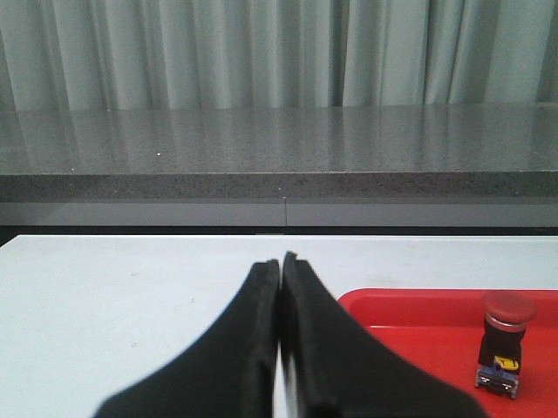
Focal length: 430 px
which one is more distant the surface at (478, 278) or the surface at (58, 35)

The surface at (58, 35)

how far away is the surface at (203, 98) from the camera in this shot
In meters, please.

1.251 meters

Between the surface at (203, 98) and the surface at (58, 35), how far is it? In meters, please.

0.410 meters

If I'm looking through this camera, how far away is the surface at (334, 208)? In meters, please.

0.632 meters

How far does the surface at (453, 83) lie from the point of view of this shot? In meters, please.

1.153 meters

